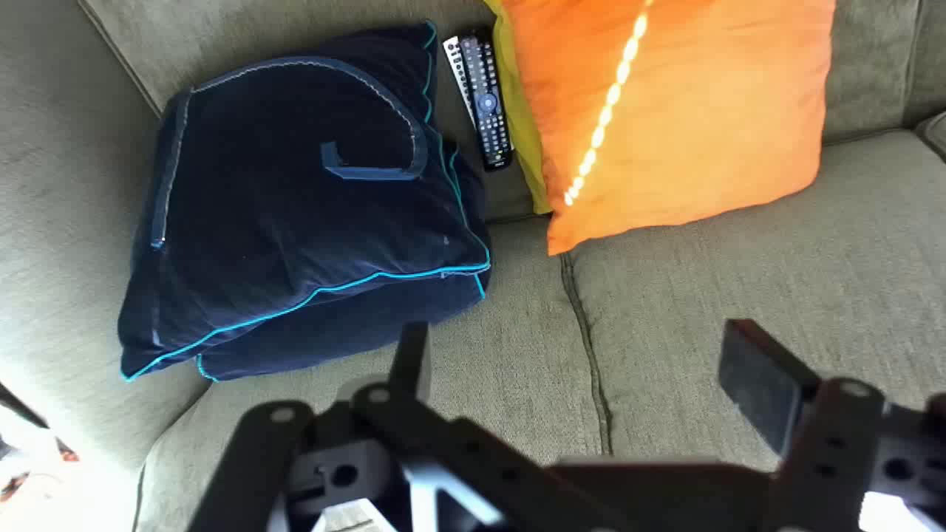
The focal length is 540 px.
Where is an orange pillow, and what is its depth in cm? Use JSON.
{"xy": [695, 111], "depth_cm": 63.1}
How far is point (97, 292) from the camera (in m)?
0.722
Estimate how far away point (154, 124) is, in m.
0.831
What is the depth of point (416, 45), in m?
0.728
